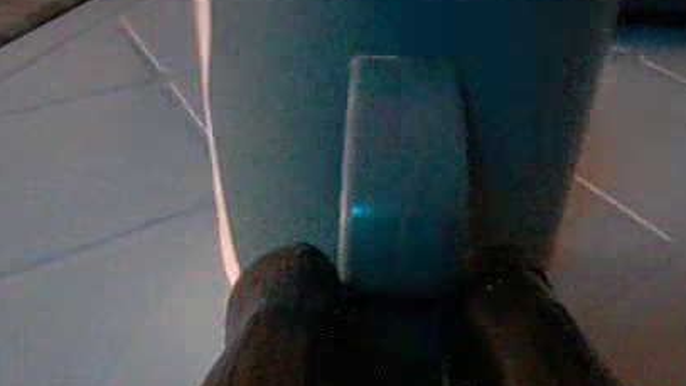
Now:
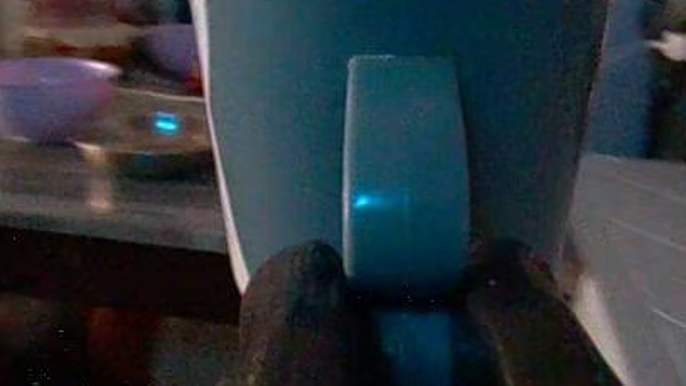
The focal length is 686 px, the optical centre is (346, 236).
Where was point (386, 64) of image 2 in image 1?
moved
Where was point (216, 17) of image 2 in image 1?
on the gripper
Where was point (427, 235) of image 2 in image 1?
moved
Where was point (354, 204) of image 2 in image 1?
moved
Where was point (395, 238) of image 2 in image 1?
moved
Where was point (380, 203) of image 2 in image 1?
moved
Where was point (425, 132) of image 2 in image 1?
moved
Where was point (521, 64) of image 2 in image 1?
on the gripper
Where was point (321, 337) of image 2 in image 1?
on the gripper
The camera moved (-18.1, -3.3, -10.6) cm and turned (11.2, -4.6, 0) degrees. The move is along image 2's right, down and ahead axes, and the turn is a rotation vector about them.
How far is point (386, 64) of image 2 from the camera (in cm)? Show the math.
Same point in image 1: it moved, so can't triangulate
Depth by eye: about 9.1 cm
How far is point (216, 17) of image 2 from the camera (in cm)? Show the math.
Same point in image 1: it moves with the camera, so can't triangulate
Depth by eye: about 10.8 cm
